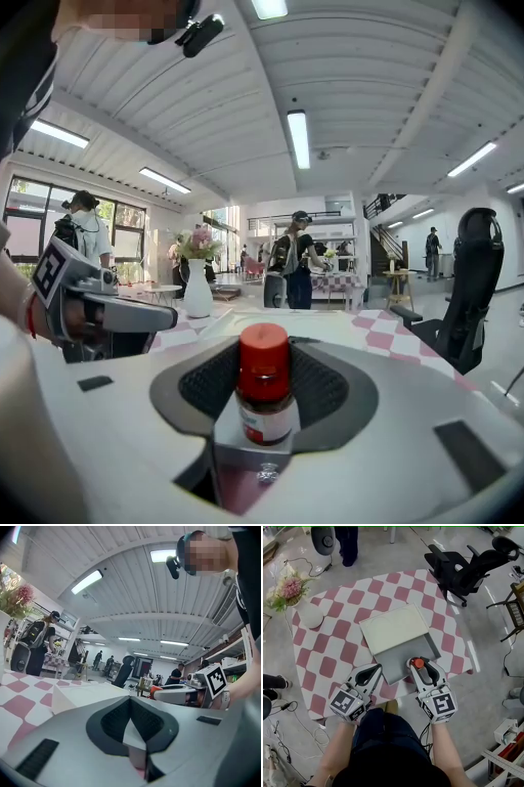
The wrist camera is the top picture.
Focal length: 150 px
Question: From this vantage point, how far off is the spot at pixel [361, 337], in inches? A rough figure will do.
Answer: 8 in

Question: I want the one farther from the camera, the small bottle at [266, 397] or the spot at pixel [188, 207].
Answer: The spot at pixel [188, 207]

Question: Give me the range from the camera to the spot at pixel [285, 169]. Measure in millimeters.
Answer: 3026 mm

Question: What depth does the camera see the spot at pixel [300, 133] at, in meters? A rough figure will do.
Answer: 1.56 m

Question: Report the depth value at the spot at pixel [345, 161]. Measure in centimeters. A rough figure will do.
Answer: 256 cm

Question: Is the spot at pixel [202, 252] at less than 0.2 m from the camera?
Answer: Nope

